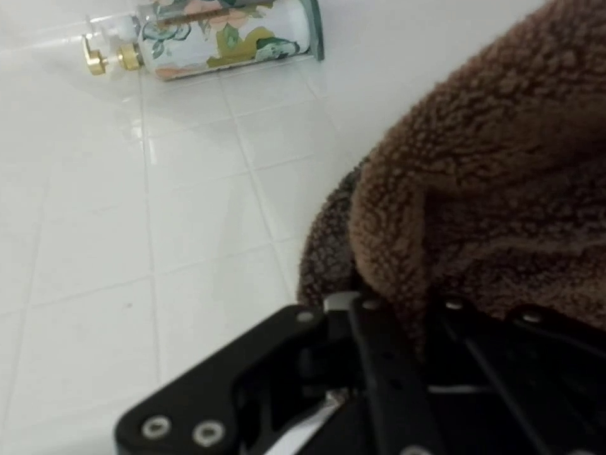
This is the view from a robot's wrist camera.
Of the surface at (148,156) and the surface at (516,70), nearest the camera position is the surface at (516,70).
The distance from the camera to the surface at (343,163) is 51 cm.
The depth of the surface at (237,310) is 39 cm.
